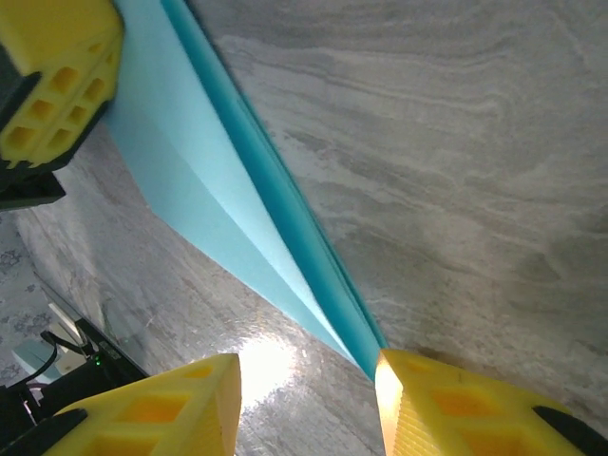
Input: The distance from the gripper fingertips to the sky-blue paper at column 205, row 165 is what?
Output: 7.6 centimetres.
